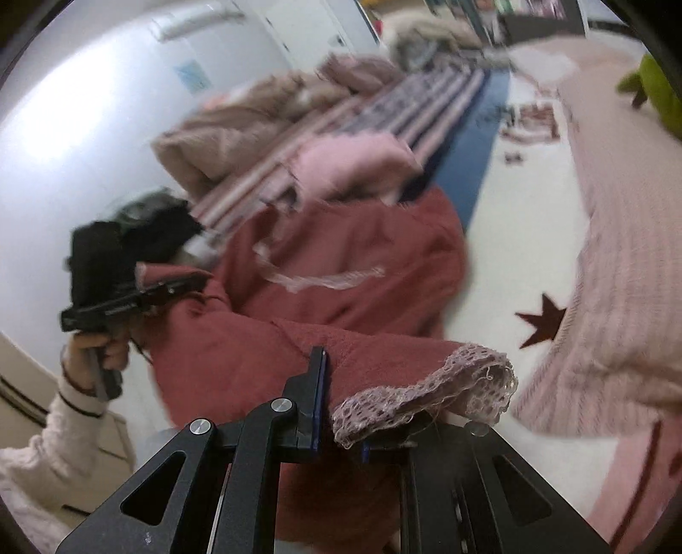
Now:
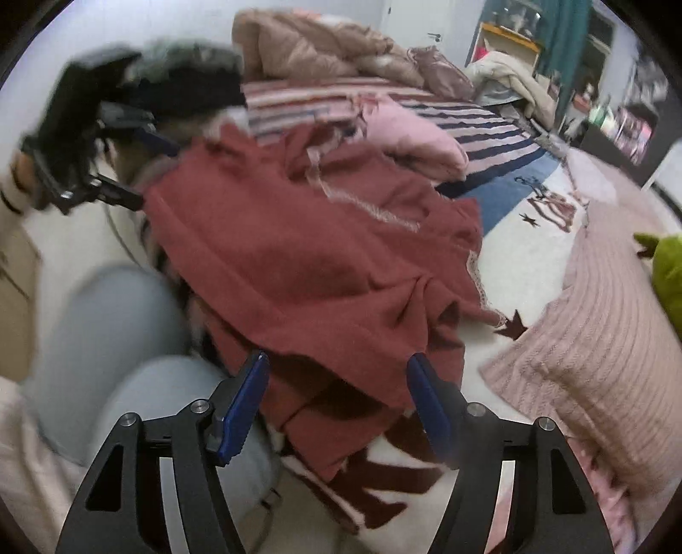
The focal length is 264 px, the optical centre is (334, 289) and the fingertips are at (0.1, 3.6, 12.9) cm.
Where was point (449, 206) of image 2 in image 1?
[411, 218]
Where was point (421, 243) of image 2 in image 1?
[393, 290]
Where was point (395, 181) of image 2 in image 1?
[348, 225]
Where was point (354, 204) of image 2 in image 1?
[313, 286]
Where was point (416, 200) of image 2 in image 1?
[377, 232]
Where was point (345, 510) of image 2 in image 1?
out of view
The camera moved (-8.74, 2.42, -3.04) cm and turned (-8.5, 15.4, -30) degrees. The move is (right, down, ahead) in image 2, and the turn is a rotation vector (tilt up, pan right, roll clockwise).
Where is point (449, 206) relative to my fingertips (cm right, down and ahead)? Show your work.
Match in image 1: (411, 218)
Lens distortion: too large to triangulate
Depth ≈ 26.3 cm
Right of the camera ≈ 12.8 cm
Down from the camera ≈ -9.2 cm
From the fingertips = (right, down, depth) - fingertips = (12.8, -9.2, 26.3) - (0.1, 3.6, 12.9) = (12.7, -12.8, 13.4) cm
Between the fingers? no
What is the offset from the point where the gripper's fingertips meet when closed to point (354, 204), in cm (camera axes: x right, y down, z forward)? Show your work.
Match in image 1: (313, 286)
Lens distortion: small
Without the rotation = (313, 286) rotated by (8.5, -15.4, 30) degrees = (256, 217)
Parallax in x = 256 - 354 = -98 px
Pixels from centre = 256 - 334 = -78 px
Depth = (focal length * move right - pixels from centre * move ahead) / parallax = (264 * (-8.74) - (-78) * (-3.04)) / (-98) = (-2307.36 - 237.12) / (-98) = -2544.48 / (-98) = 26.0 cm
Right of the camera ≈ 2.1 cm
Down from the camera ≈ -8.8 cm
From the fingertips = (right, down, depth) - fingertips = (2.1, -8.8, 26.0) - (0.1, 3.6, 12.9) = (2.0, -12.4, 13.1) cm
Between the fingers? no
